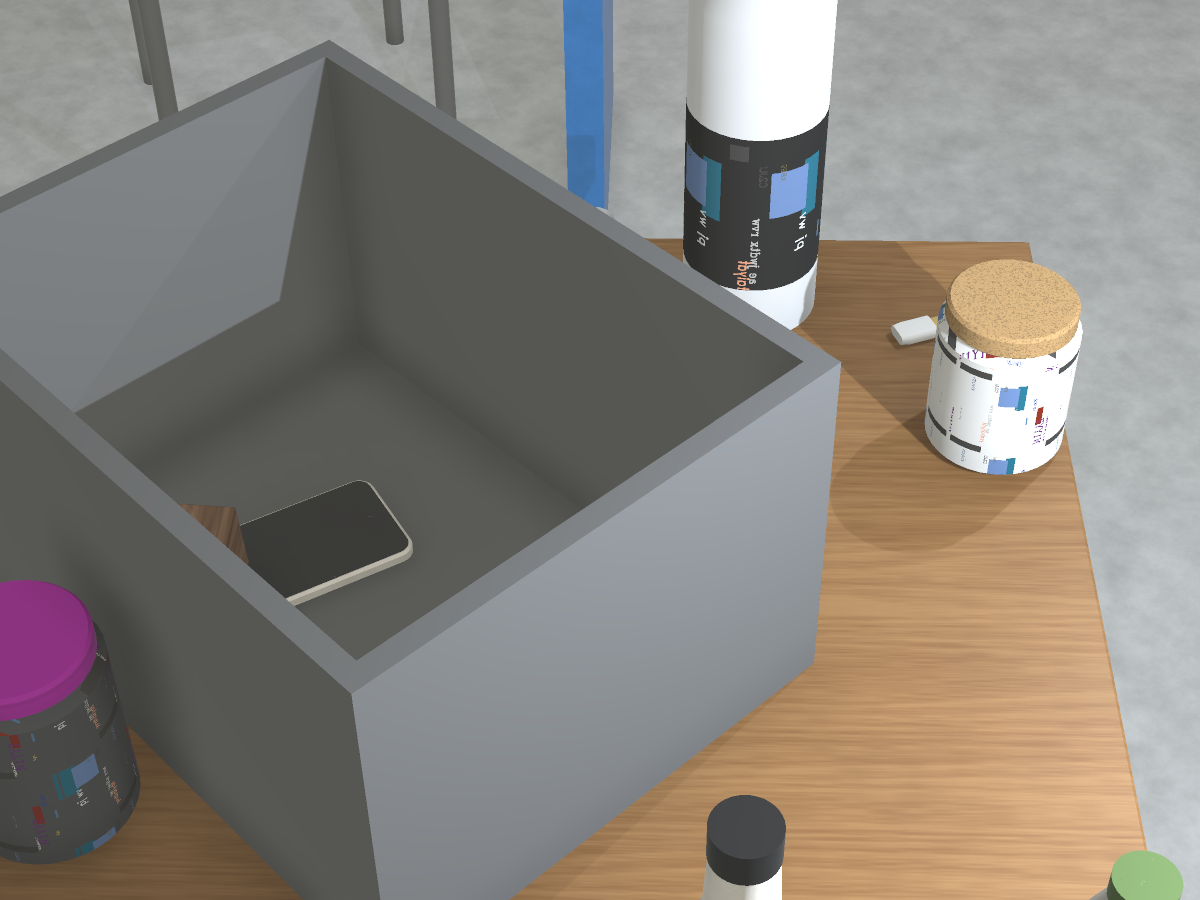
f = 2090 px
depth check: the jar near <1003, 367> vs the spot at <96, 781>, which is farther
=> jar near <1003, 367>
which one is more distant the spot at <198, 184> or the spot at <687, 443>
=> spot at <198, 184>
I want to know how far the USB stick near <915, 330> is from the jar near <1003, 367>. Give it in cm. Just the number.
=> 16
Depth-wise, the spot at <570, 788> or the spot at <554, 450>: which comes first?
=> spot at <570, 788>
